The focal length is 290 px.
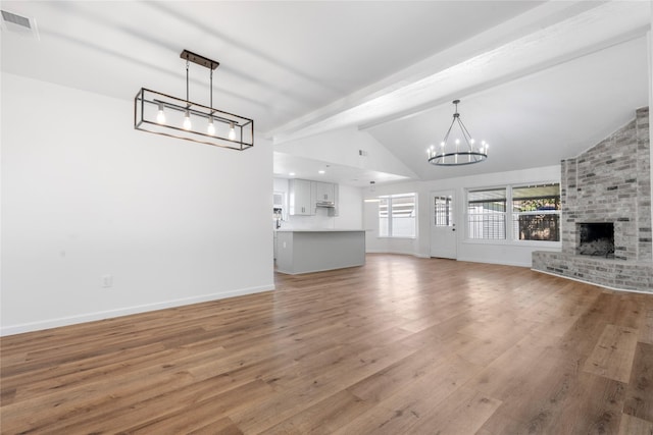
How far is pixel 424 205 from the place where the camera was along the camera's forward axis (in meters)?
9.11

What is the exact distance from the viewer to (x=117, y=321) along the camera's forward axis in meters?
3.19

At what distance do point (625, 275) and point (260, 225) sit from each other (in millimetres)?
5769

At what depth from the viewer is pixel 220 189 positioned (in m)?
4.16

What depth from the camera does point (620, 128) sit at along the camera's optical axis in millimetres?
5305

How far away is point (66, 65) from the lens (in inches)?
106

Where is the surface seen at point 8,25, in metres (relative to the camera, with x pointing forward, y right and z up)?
(2.14, -2.32, 1.40)

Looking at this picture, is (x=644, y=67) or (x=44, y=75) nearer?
(x=44, y=75)

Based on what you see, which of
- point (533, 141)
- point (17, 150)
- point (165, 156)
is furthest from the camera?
point (533, 141)

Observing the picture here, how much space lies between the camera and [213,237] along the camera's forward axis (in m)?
4.09

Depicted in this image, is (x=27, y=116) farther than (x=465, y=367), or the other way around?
(x=27, y=116)

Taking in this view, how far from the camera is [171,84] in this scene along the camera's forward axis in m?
3.01

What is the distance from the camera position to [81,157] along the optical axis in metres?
3.18

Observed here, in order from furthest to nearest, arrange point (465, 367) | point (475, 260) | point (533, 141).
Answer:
1. point (475, 260)
2. point (533, 141)
3. point (465, 367)

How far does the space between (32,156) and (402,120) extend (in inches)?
237

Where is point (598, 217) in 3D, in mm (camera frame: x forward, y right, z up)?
(5656, 5251, 0)

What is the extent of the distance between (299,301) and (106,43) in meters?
3.35

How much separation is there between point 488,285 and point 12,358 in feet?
19.2

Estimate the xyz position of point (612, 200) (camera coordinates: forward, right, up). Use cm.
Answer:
(541, 528, 32)

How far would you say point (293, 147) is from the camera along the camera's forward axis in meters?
5.79

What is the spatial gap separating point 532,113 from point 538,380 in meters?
5.24

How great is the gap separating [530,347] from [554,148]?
5.51m

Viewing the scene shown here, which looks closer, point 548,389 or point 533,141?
point 548,389
